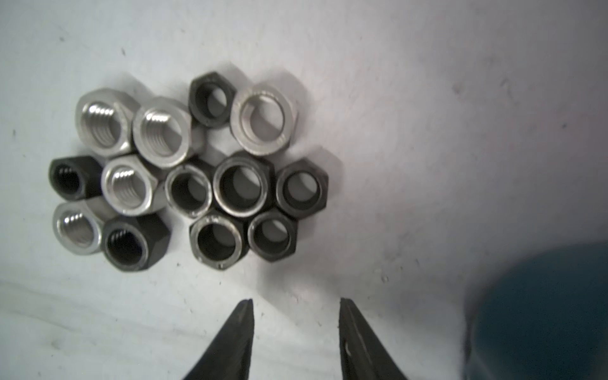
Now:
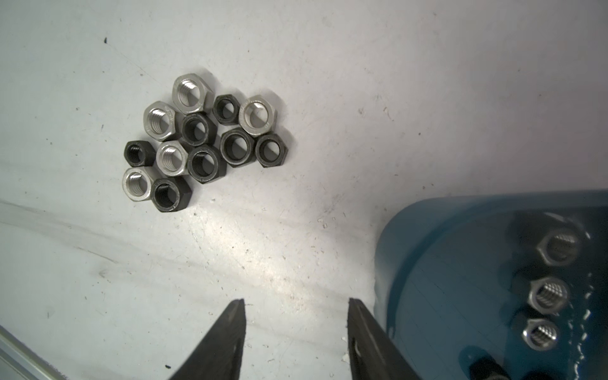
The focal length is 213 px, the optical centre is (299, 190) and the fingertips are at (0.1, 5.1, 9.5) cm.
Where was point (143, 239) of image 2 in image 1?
[107, 300]
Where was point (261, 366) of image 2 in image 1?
out of view
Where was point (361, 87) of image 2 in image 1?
[461, 43]
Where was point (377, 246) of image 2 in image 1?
[470, 308]
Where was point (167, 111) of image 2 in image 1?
[115, 107]
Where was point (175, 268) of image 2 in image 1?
[157, 337]
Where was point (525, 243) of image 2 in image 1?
out of view
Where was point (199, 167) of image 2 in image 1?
[184, 192]
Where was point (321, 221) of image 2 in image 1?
[379, 272]
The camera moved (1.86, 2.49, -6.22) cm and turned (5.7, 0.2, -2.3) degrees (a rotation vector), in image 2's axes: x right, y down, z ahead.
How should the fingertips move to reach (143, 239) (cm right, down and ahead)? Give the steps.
Same point in image 1: (107, 300)
Lens distortion: small
Without the rotation = (107, 300) rotated by (-5.7, -0.2, 2.3) degrees = (90, 320)
Disparity in y = 320 - 239 = 81 px
Pixels from centre = 320 - 190 = 130 px
Depth = (focal length * move down - pixels from centre * move ahead) / disparity = (213 * 2.49 - 130 * (-6.22)) / 81 = (530.37 - (-808.6)) / 81 = 1338.97 / 81 = 16.5 cm
Right of the camera ~ -12.0 cm
Down from the camera ~ 3.6 cm
From the fingertips = (right, down, depth) - fingertips = (-12.0, 3.6, 16.5) - (0.1, 5.1, 9.5) = (-12.1, -1.5, 7.0) cm
Between the fingers? no
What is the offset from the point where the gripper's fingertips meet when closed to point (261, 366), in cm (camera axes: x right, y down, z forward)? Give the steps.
Same point in image 1: out of view, so can't triangulate
Depth by eye ~ 17.2 cm
Right of the camera ~ -3.1 cm
Down from the camera ~ 13.3 cm
From the fingertips = (right, down, depth) - fingertips = (-3.1, 13.3, 17.2) - (0.1, 5.1, 9.5) = (-3.2, 8.2, 7.7) cm
Between the fingers? no
